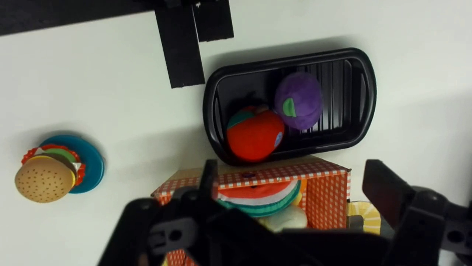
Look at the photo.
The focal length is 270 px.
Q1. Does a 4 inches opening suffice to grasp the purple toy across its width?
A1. Yes

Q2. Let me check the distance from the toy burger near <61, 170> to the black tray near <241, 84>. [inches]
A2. 11.1

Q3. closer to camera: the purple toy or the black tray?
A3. purple toy

